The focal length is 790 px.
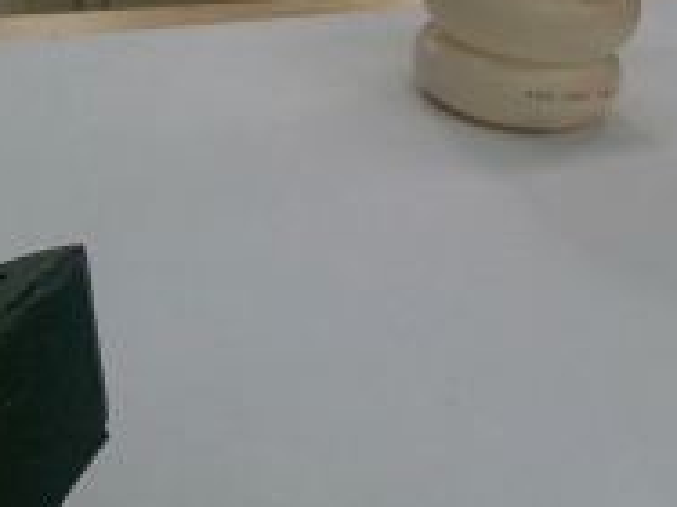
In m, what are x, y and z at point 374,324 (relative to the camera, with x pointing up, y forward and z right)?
(-0.021, 0.237, 0.011)

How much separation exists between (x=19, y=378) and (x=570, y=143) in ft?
1.07

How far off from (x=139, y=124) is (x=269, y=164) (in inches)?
2.45

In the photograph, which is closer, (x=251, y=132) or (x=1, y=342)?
(x=1, y=342)

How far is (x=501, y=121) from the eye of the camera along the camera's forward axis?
1.185ft

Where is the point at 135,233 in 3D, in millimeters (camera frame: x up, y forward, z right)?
(7, 270, -67)

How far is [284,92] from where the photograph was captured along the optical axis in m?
0.38

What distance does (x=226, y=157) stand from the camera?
1.053 ft

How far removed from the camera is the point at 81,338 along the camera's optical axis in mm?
90

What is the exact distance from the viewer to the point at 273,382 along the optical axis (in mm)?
212

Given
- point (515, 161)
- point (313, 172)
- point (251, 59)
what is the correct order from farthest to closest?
point (251, 59) → point (515, 161) → point (313, 172)

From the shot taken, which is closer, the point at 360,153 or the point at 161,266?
the point at 161,266

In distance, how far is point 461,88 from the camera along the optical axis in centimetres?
36.1

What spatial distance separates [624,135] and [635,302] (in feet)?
0.48

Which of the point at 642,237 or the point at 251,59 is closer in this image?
the point at 642,237

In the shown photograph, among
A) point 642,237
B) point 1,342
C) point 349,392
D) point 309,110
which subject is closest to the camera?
point 1,342

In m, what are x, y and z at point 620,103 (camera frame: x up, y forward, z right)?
(0.082, 0.415, 0.153)

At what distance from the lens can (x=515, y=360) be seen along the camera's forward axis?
8.94 inches

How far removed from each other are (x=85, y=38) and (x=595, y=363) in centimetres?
31.9

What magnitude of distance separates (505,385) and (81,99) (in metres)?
0.24

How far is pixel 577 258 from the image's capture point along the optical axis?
0.911 feet

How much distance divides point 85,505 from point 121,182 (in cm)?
14.8

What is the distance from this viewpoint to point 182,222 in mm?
278
